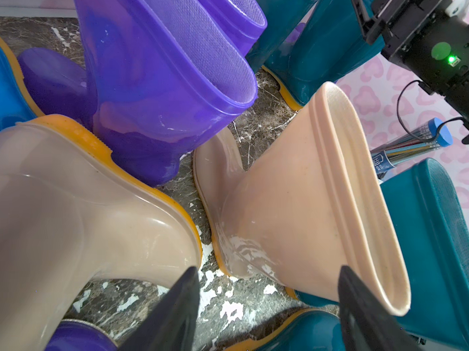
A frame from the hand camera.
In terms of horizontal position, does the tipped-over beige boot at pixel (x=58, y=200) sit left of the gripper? Yep
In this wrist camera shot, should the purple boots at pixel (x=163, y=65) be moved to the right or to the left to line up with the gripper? Right
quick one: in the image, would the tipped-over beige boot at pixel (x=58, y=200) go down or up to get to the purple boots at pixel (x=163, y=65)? Up
